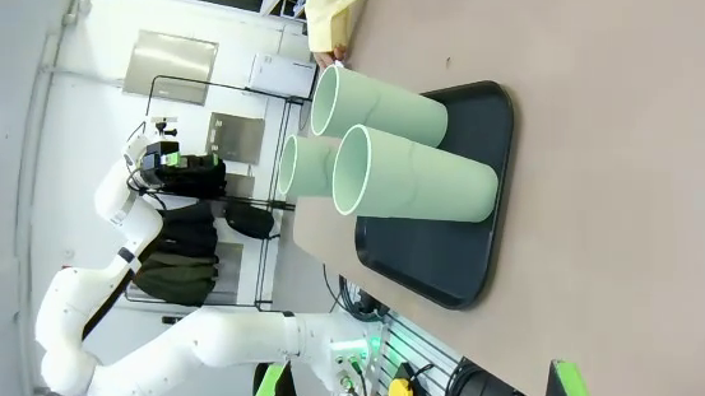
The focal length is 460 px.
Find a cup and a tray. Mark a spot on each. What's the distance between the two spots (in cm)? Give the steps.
Cup: at (349, 97), depth ≈ 49.8 cm
Tray: at (440, 261), depth ≈ 56.7 cm
Difference in the image plane ≈ 21.3 cm
Depth difference = 56.7 − 49.8 = 6.9 cm
Distance = √(difference in the image plane² + depth difference²) = √(21.3² + 6.9²) = 22.4 cm
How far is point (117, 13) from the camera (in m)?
3.314
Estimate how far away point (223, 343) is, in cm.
84.0
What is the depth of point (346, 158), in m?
0.459
